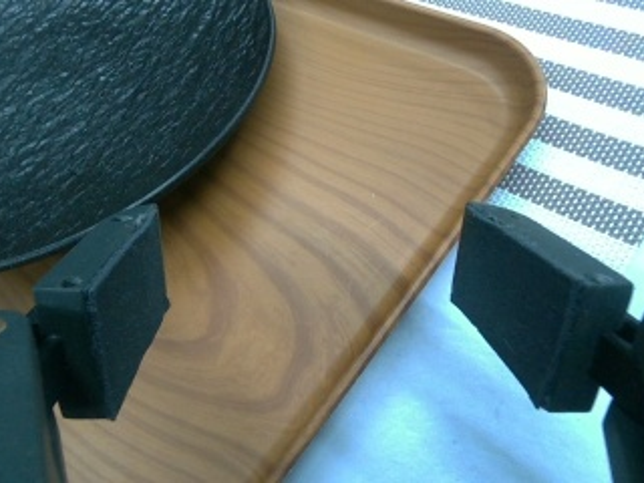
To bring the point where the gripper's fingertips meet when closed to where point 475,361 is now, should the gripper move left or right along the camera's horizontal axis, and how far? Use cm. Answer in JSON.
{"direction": "right", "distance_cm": 4.5}

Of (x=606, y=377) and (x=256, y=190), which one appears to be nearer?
(x=606, y=377)

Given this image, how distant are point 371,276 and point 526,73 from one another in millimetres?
86

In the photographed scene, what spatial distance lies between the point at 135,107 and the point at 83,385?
0.14 metres

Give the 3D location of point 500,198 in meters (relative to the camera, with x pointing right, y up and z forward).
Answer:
(0.057, 0.014, 0.148)

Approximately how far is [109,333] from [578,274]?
7.9cm

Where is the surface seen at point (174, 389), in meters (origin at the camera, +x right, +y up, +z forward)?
(-0.046, -0.046, 0.133)

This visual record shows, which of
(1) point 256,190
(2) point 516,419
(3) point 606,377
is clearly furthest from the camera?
(1) point 256,190

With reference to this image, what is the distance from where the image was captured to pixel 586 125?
0.15 metres

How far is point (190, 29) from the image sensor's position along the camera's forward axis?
18.7 cm

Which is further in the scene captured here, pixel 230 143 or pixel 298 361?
pixel 230 143

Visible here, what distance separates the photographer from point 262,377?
5.14 inches

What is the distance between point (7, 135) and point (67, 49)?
51 mm

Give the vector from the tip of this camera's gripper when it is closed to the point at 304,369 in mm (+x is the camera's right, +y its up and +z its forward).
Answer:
(-3, -31, 17)

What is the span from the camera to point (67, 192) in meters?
0.16

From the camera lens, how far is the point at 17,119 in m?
0.18

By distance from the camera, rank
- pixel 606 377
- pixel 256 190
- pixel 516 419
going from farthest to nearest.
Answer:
pixel 256 190 → pixel 516 419 → pixel 606 377

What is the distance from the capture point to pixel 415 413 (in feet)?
0.40

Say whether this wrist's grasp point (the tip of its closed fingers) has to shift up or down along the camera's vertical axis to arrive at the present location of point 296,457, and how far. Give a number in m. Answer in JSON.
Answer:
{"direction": "down", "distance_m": 0.049}

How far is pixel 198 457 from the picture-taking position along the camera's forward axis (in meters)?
0.12

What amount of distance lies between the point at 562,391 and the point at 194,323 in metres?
0.10

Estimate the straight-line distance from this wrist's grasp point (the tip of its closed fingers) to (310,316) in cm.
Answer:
2.9

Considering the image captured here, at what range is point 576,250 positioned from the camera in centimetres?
8.4

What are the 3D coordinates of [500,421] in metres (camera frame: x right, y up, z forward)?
(0.046, -0.047, 0.119)

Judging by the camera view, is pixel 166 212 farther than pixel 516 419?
Yes

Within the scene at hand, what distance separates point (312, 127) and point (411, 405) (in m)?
0.10

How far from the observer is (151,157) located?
6.42 inches
